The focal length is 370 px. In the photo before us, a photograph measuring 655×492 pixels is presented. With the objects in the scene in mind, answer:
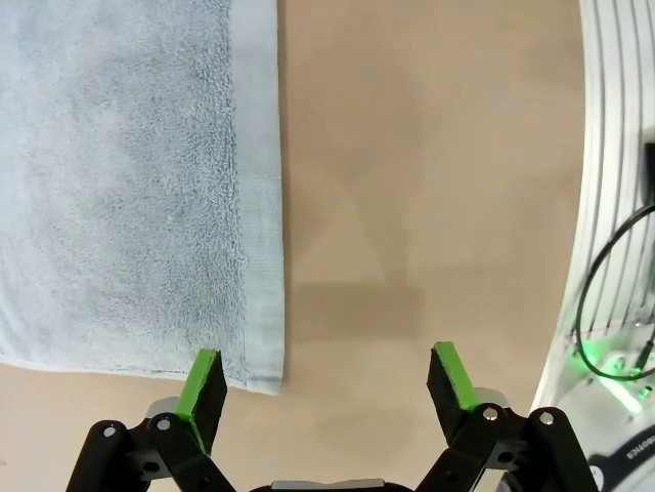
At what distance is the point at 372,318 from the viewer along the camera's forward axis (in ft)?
0.551

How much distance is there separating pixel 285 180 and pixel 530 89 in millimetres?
112

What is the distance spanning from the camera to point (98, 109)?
5.19 inches

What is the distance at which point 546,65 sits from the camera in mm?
127

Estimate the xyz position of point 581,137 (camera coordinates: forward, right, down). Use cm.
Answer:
(13.7, 11.8, -5.3)

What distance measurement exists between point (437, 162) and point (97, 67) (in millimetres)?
152

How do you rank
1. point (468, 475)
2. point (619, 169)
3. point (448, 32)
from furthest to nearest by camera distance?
point (619, 169) → point (448, 32) → point (468, 475)

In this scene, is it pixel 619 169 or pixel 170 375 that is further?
pixel 619 169

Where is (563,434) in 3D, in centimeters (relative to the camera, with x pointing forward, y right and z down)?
(7.8, 6.5, 5.0)

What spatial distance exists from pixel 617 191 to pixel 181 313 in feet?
1.290

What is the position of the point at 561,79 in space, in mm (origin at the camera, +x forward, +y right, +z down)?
(128, 104, -77)

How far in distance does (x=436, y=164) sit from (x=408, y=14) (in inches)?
2.45

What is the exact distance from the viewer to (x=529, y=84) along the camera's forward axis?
0.130m

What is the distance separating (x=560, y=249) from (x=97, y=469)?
0.661ft

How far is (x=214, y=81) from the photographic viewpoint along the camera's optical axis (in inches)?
5.15

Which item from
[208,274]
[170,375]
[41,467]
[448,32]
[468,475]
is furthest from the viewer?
[41,467]

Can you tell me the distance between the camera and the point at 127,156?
0.459ft

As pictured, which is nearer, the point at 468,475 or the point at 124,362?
the point at 468,475

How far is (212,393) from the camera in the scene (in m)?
0.119

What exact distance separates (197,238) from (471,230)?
0.390 feet

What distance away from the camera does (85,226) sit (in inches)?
5.91

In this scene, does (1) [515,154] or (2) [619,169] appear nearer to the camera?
(1) [515,154]

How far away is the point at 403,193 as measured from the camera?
0.148 metres
